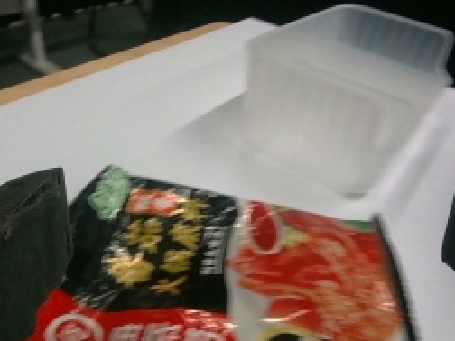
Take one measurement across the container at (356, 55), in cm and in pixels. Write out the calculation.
Real span ≈ 16.2 cm
Edges: (251, 40), (417, 123)
Apparent span = √((417 − 251)² + (123 − 40)²) = 186 px
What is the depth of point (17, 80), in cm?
173.6
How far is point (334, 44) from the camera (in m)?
0.464
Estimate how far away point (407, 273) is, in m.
0.272
